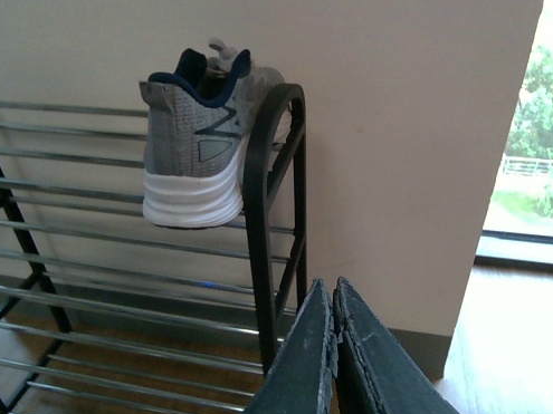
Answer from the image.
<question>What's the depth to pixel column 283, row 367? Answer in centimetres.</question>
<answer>about 7.2 centimetres</answer>
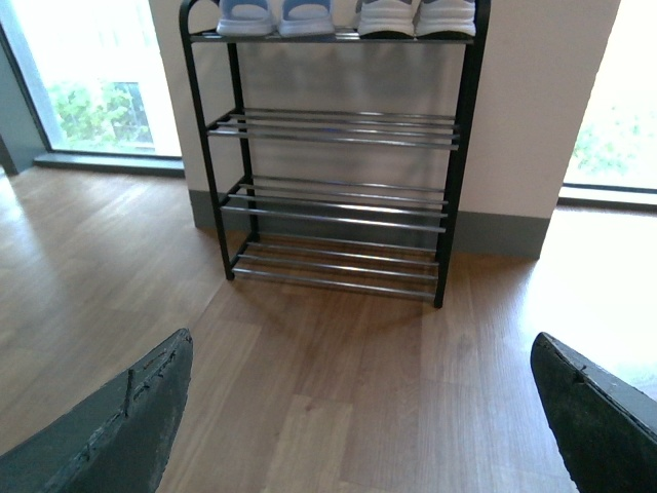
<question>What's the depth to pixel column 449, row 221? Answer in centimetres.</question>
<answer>about 78.9 centimetres</answer>
